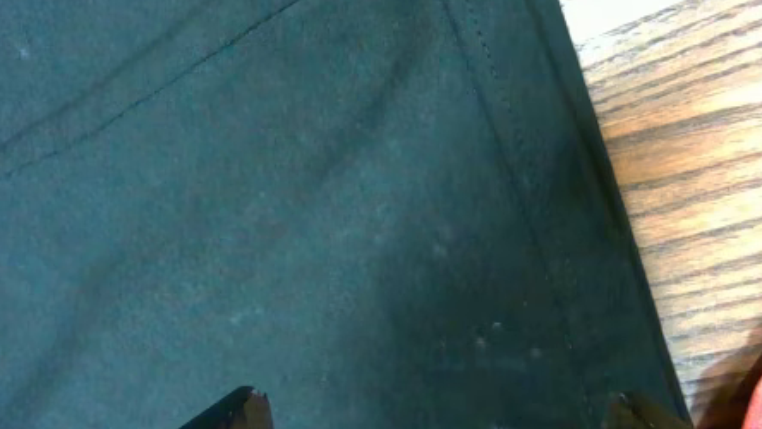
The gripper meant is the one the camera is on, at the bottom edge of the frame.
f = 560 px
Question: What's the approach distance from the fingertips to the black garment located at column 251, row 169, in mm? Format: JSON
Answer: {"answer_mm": 71}

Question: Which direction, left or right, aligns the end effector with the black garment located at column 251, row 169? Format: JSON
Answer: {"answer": "left"}

